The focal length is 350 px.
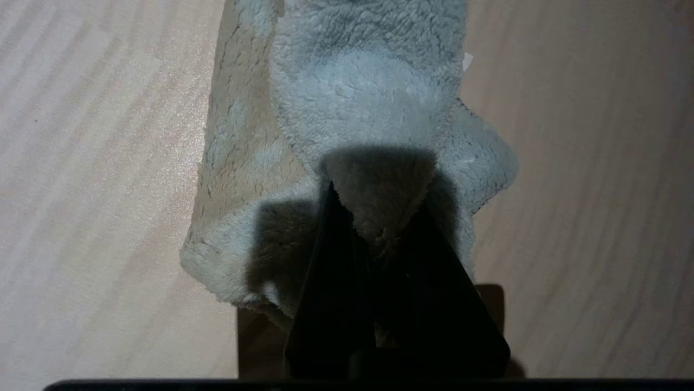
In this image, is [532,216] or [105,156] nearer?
[105,156]

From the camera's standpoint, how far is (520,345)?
0.167m

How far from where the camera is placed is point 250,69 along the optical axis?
0.453 ft

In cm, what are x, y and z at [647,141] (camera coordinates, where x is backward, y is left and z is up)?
(-17.4, -15.1, 2.8)

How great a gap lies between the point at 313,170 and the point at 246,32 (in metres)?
0.066

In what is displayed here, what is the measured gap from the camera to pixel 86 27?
0.142 m

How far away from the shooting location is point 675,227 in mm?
176

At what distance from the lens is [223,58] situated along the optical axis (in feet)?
0.467

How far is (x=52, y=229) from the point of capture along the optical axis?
0.140 meters

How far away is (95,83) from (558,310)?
23.1 cm

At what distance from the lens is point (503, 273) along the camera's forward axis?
0.542 feet

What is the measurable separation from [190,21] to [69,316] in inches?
5.17

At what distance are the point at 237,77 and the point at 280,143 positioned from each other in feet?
0.114

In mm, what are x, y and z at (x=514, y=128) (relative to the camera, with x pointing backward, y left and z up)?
(-165, -79, 33)

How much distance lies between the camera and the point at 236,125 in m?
0.139

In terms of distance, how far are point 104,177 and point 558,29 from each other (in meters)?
0.217

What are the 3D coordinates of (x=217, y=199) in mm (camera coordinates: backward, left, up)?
(-135, 50, -1)

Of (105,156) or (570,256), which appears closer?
(105,156)

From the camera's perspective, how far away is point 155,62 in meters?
0.145

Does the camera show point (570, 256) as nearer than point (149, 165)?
No

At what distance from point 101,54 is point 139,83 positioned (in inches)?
0.74
